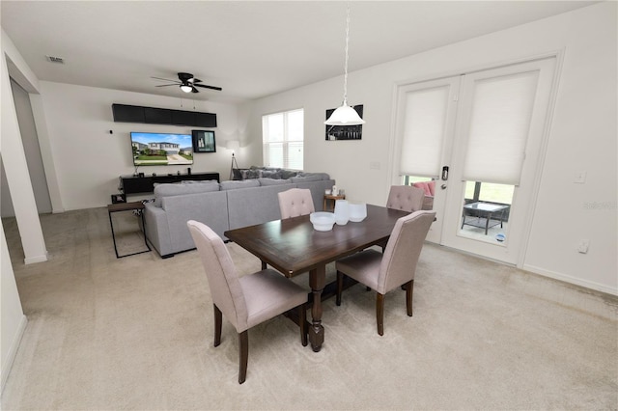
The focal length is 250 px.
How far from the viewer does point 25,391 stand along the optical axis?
1.41 m

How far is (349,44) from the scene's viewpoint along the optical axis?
3160 mm

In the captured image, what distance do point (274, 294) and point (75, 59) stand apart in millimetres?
4681

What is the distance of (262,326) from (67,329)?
1.46 meters

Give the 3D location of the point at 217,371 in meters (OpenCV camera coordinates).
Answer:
(-0.56, 1.02, 1.56)

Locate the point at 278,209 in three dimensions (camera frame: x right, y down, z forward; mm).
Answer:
(-488, 70, 4066)

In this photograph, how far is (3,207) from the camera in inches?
191

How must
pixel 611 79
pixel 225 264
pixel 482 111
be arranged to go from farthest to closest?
pixel 482 111, pixel 611 79, pixel 225 264

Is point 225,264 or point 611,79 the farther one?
point 611,79

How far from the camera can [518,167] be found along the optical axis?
2.83 metres

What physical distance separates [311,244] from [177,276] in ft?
5.84

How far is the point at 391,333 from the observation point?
1.89 meters

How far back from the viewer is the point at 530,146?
270cm

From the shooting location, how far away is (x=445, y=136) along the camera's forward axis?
131 inches

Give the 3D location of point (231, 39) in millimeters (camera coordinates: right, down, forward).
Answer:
(-927, -1987, 3023)

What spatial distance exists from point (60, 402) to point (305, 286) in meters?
1.77

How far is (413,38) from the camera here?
9.70 feet

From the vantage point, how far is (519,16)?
2469 millimetres

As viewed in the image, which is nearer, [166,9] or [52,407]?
[52,407]

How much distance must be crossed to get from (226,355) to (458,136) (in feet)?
11.2

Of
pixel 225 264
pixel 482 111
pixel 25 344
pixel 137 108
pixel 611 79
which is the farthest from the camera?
pixel 137 108

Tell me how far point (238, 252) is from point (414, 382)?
2.44m

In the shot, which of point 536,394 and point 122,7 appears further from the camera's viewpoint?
point 122,7
